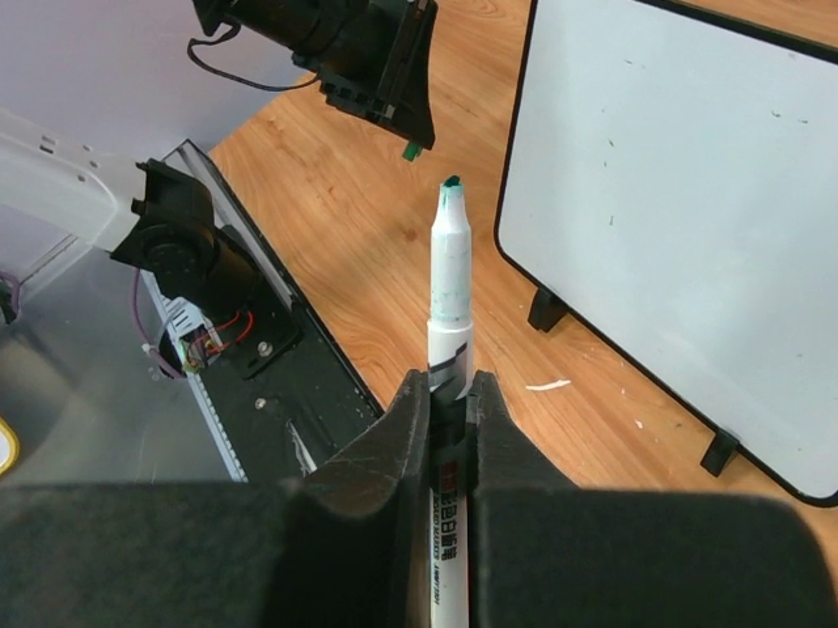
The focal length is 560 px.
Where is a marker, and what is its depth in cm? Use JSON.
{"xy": [451, 236], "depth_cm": 11.2}
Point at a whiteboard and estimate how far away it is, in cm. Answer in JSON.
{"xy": [771, 206], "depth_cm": 27.4}
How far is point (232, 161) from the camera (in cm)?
69.5
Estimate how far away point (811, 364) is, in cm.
28.4
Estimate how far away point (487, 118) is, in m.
0.58
